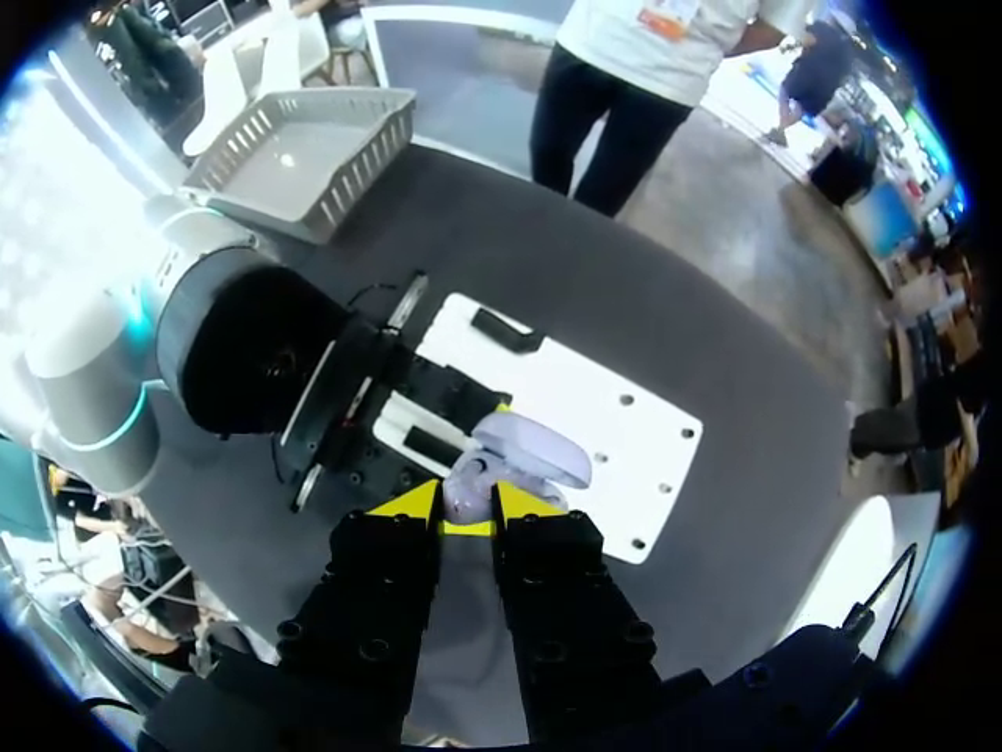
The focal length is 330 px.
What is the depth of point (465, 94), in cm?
130.9
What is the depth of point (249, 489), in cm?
27.8
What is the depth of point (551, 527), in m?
0.083
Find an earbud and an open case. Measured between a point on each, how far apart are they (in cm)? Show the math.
Earbud: pixel (465, 495), depth ≈ 10.4 cm
Open case: pixel (531, 451), depth ≈ 10.9 cm
Gap across the image ≈ 2.6 cm
Depth gap = 10.9 − 10.4 = 0.5 cm
Distance = √(gap across the image² + depth gap²) = √(2.6² + 0.5²) = 2.6 cm
